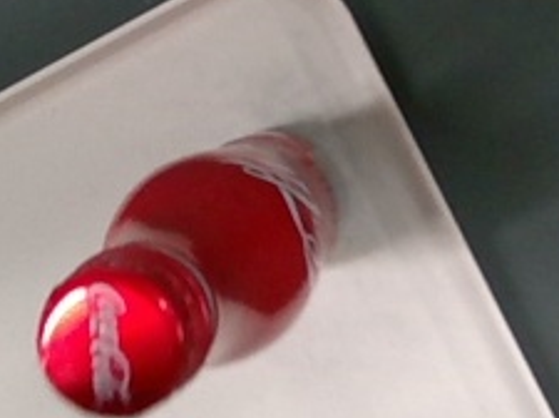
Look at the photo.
How far should the jaws open to grab the red cap, in mm? A rough figure will do. Number only. 31
Which of the two, the red bottle or the red cap, is further from the camera? red bottle
